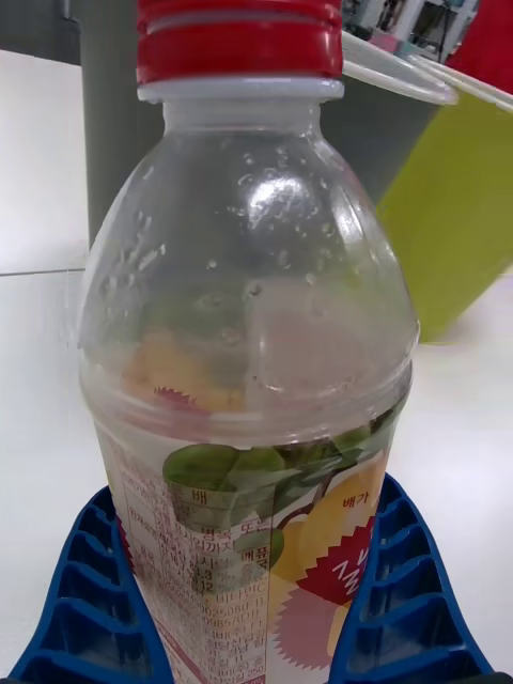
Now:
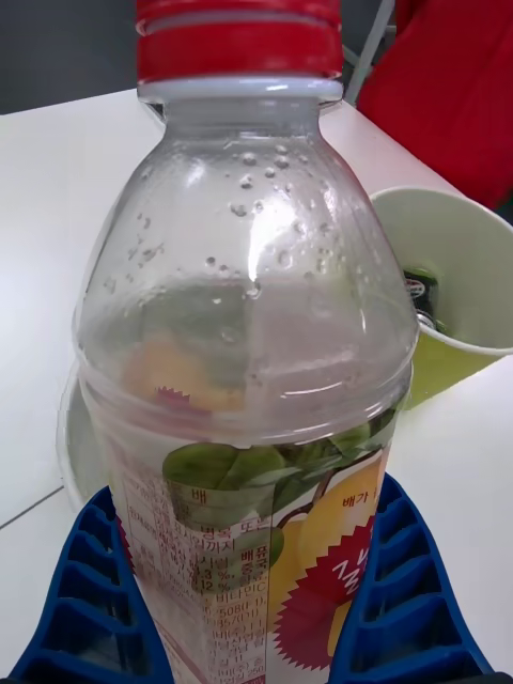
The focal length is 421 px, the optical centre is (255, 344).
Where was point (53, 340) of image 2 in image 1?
[73, 178]
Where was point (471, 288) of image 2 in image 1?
out of view
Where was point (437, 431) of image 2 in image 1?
[476, 366]
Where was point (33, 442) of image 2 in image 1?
[17, 232]
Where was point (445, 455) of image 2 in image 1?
[485, 388]
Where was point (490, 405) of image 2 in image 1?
out of view
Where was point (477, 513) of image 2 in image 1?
out of view
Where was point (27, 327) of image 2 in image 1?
[50, 163]
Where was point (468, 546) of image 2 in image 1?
out of view
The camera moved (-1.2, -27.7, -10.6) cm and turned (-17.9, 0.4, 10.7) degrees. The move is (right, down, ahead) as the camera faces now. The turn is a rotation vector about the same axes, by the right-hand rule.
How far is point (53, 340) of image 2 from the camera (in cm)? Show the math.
In image 1: (73, 178)
Lens distortion: small
With the camera's turn undone = (73, 178) rotated by (17.9, -0.4, -10.7) degrees = (-12, 46)
Parallax in y = 46 - 340 = -294 px
Pixels from centre = 46 - 344 = -298 px
Depth = (focal length × move down - pixels from centre × move ahead) / parallax = (421 × (-27.7) - (-298) × (-10.6)) / (-294) = (-11661.7 - 3158.8) / (-294) = -14820.5 / (-294) = 50.4 cm
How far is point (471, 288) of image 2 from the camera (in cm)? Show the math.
In image 1: out of view, so can't triangulate
Depth by eye ≈ 47.8 cm
